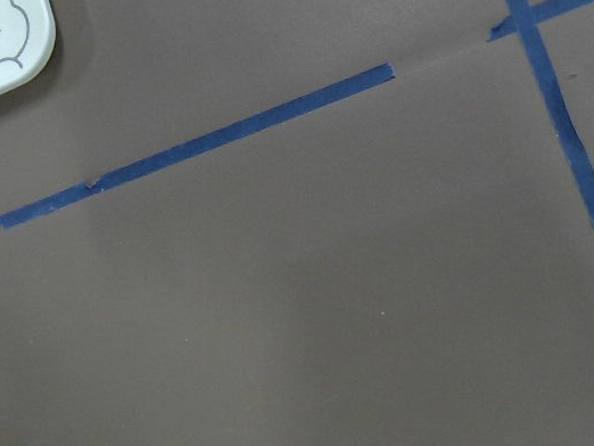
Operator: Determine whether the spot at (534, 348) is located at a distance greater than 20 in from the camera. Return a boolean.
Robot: false
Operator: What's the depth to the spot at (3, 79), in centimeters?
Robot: I'd estimate 33.6 cm.
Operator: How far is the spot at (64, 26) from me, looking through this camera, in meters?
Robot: The spot at (64, 26) sits about 0.333 m away.
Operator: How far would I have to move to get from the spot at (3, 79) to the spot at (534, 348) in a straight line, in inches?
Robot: It's about 13.9 in.
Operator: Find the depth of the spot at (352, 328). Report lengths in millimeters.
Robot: Estimated at 290 mm.
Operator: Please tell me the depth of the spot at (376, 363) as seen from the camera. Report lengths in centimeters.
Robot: Its depth is about 28.7 cm.
